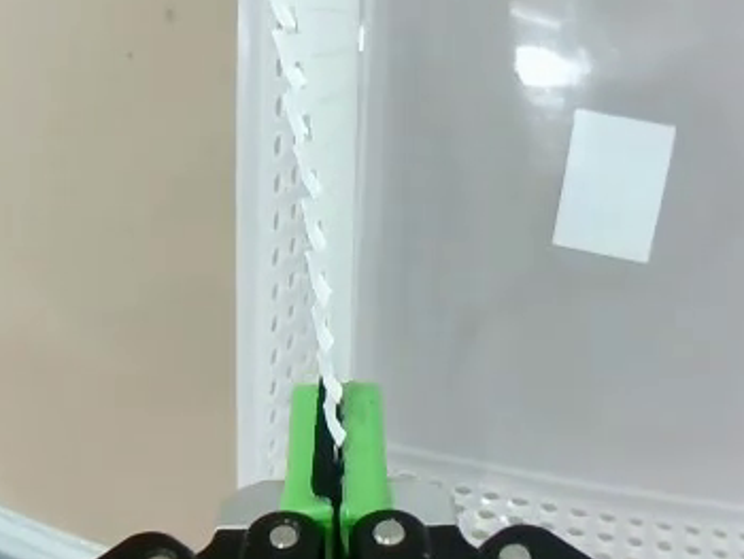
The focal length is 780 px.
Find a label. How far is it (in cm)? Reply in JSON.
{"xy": [613, 183], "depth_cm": 25.9}
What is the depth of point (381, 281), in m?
0.30
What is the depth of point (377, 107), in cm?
27.7
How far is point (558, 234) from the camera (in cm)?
27.1
